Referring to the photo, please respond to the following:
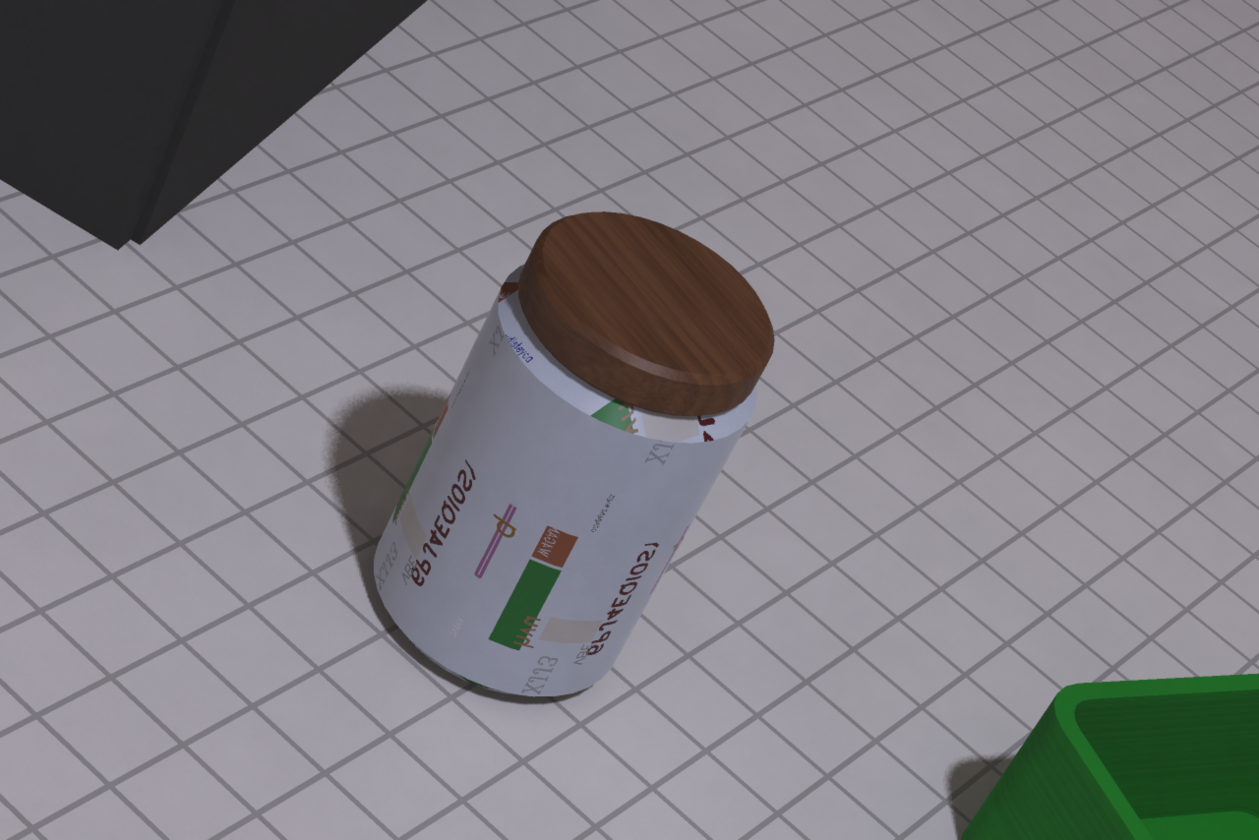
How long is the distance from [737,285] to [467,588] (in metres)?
0.112

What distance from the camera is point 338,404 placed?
38.01 inches

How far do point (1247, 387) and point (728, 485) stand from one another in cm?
27.5

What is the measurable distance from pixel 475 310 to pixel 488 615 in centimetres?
18.6

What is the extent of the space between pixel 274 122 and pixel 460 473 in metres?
0.242

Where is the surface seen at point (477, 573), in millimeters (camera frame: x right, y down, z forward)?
(-42, 42, 865)

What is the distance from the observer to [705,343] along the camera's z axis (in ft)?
2.752

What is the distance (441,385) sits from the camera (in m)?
0.994

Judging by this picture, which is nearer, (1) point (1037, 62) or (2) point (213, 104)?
(2) point (213, 104)

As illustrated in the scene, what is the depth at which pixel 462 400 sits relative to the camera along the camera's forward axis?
0.861 meters

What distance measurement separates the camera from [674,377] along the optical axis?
824 millimetres

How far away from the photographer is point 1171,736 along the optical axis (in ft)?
3.067

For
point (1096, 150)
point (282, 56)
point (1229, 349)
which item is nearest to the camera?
point (282, 56)

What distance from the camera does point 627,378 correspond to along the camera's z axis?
823 mm

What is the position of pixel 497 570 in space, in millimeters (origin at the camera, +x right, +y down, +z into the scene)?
(-36, 41, 862)

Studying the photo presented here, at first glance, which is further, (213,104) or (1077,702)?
(213,104)

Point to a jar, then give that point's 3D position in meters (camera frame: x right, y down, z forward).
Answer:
(572, 453), at (-0.015, 0.009, 0.836)

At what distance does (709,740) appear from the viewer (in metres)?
0.915
